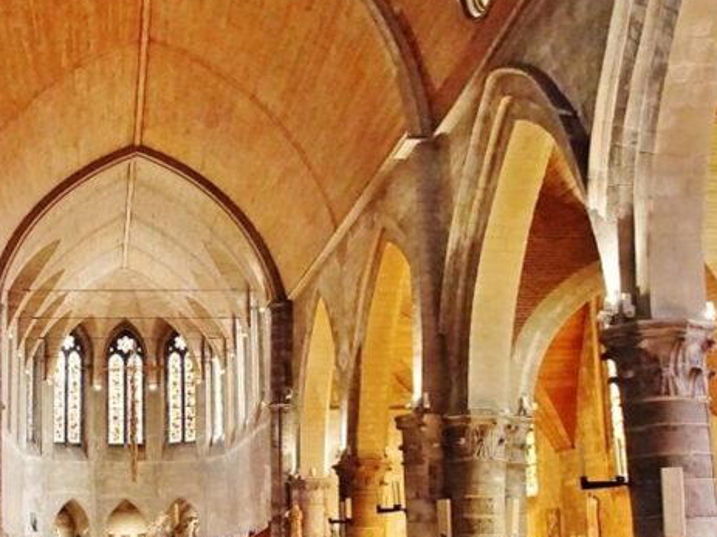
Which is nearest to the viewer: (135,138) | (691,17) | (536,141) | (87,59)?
(691,17)

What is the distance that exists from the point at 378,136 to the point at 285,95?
3.03 m

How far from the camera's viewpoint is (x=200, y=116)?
84.5 ft

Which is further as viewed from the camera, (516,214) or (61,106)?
(61,106)

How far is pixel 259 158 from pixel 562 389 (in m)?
8.05

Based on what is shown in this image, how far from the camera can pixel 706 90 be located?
10.9 meters

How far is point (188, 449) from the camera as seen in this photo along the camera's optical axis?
4610 cm

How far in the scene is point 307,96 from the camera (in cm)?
2141

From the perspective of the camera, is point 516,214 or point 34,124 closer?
point 516,214

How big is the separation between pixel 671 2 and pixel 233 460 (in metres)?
31.7

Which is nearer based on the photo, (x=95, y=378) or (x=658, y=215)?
(x=658, y=215)

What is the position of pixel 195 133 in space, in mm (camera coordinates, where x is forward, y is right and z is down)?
(26830, -3632, -3013)

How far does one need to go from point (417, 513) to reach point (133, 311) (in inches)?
1174

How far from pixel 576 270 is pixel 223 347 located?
2369cm

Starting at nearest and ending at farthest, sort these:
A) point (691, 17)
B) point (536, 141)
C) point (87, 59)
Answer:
point (691, 17)
point (536, 141)
point (87, 59)

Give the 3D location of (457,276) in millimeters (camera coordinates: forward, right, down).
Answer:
(16374, 1300, 107)

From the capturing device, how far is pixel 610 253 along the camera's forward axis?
37.5 feet

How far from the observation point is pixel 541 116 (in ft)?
43.8

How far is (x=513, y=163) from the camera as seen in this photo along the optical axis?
15134 millimetres

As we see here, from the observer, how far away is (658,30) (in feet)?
35.6

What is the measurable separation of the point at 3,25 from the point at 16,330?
60.7ft

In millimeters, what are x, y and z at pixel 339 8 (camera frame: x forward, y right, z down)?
(18364, -297, -3910)

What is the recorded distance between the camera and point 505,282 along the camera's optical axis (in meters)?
16.0
